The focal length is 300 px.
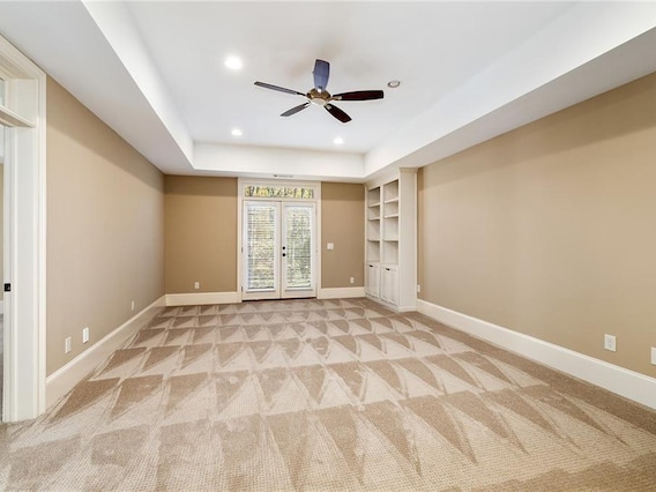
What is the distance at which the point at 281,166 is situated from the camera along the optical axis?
5.65m

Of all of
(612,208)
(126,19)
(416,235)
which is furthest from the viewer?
(416,235)

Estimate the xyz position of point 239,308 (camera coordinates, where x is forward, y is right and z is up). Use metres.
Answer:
(5.50, -1.66, -1.18)

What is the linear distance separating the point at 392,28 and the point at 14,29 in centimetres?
253

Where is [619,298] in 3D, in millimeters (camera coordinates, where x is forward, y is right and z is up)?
(2513, 2446, -441)

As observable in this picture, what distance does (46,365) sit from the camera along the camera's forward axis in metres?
2.21

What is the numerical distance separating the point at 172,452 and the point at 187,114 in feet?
12.9

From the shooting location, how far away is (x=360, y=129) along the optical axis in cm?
466

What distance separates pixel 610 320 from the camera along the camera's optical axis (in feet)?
8.43

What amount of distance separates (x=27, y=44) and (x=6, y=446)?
2512 mm

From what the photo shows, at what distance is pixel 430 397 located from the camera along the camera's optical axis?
2408mm

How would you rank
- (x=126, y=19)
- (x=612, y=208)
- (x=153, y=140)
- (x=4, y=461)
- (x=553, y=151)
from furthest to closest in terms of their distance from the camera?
(x=153, y=140), (x=553, y=151), (x=612, y=208), (x=126, y=19), (x=4, y=461)

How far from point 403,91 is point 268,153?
116 inches

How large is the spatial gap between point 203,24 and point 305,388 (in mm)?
3114

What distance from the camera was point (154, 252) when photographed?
5.08 m

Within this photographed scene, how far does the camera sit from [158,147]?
3.99 meters

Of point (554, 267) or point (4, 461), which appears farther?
point (554, 267)

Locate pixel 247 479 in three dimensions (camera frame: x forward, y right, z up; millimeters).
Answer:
(1566, -429, -1244)

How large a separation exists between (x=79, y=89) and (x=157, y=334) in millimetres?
2956

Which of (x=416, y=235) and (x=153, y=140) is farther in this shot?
(x=416, y=235)

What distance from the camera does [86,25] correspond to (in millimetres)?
1694

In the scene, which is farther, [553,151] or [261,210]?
[261,210]

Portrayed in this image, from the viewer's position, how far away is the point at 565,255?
294 centimetres
